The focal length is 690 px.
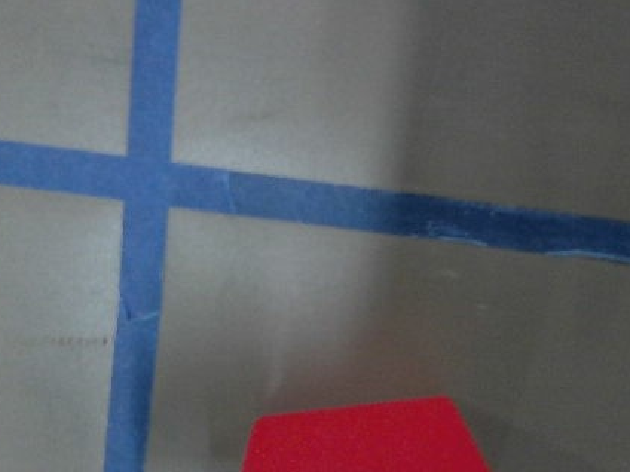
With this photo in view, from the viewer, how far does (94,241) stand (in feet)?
0.52

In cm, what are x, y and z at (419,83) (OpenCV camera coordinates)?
(2.3, -3.3, 15.3)

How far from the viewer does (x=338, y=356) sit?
16.2cm

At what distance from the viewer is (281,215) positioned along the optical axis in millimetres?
157

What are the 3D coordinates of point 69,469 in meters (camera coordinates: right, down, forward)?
(-0.061, 0.058, 0.167)

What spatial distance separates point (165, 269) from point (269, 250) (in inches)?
0.97

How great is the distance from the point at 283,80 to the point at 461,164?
4.3 centimetres

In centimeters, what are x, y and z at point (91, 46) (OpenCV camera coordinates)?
(-4.8, -4.1, 15.2)

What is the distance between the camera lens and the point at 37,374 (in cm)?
16.3

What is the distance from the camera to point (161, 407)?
0.538 ft

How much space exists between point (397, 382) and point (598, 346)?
0.05 m

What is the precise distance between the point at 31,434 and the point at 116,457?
2.1 cm

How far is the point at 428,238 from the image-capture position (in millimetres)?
158

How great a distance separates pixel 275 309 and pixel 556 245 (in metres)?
0.07

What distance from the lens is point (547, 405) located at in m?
0.16

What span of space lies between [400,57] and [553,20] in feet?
0.11

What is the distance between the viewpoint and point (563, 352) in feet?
0.53

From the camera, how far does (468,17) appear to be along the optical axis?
0.15 m
